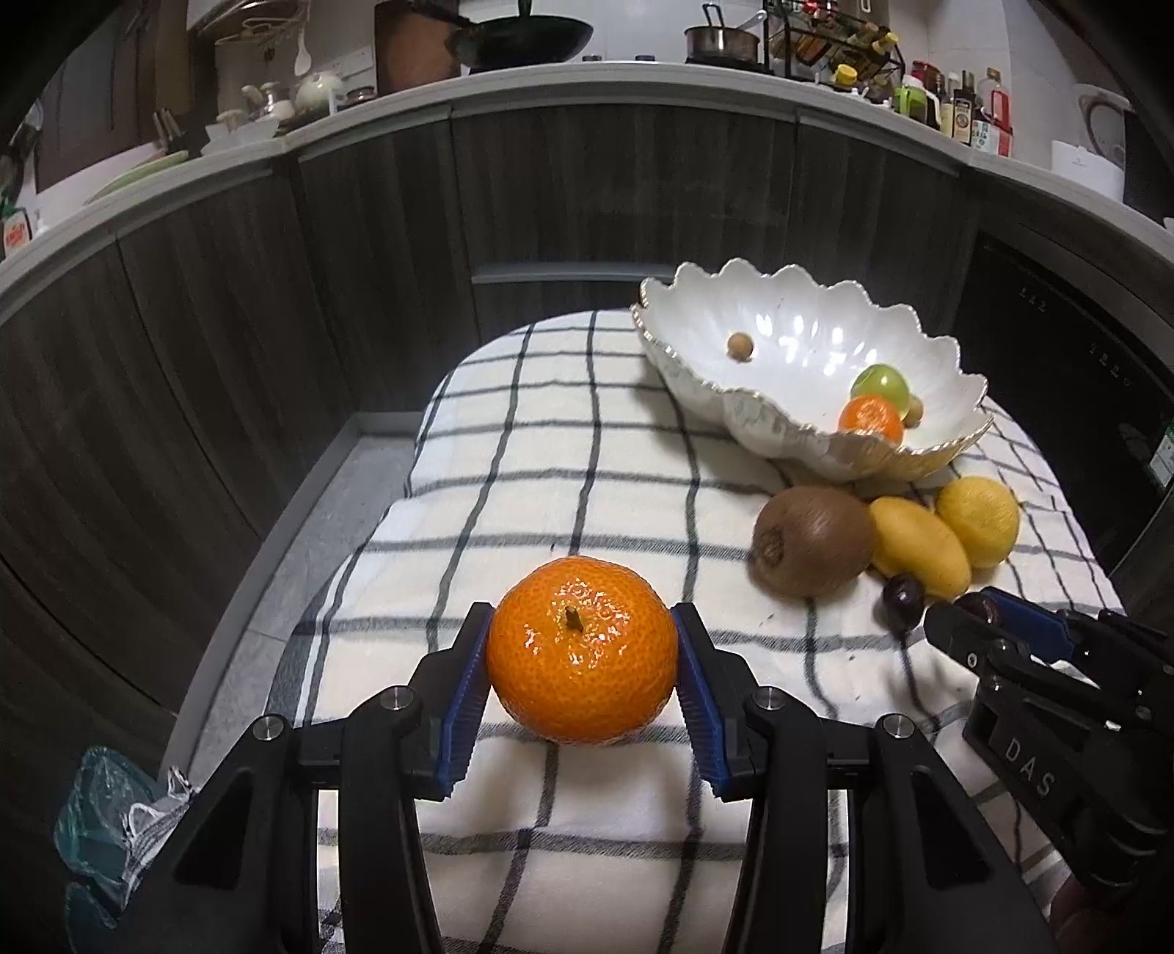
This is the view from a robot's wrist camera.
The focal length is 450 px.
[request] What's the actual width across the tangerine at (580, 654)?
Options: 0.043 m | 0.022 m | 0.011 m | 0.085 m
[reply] 0.043 m
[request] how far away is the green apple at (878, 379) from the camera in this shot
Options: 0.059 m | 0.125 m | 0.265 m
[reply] 0.265 m
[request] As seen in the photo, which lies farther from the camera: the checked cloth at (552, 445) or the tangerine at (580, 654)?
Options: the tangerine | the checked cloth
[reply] the checked cloth
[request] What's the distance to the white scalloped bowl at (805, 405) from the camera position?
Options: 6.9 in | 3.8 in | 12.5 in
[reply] 12.5 in
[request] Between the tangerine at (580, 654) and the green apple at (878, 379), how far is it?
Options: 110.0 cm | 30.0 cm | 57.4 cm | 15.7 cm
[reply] 30.0 cm
